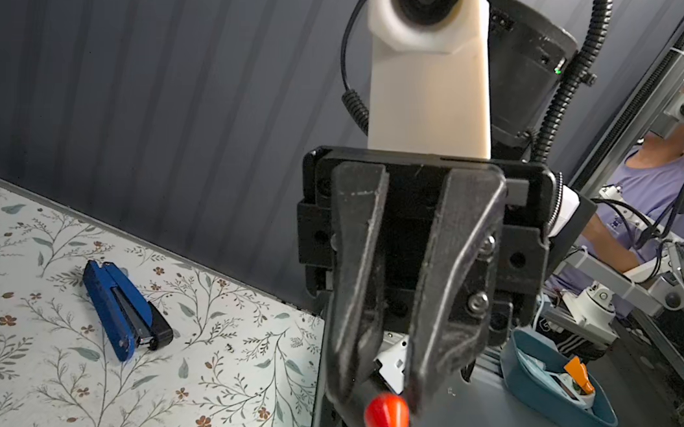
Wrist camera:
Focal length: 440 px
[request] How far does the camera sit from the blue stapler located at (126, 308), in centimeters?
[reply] approximately 60.0 cm
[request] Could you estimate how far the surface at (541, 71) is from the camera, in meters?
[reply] approximately 0.197 m
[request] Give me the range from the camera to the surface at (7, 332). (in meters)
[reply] approximately 0.534 m
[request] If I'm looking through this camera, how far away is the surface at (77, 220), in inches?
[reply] approximately 28.4 in
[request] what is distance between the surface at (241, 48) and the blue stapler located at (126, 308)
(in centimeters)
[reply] approximately 37.7 cm
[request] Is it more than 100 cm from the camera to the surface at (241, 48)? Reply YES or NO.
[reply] NO
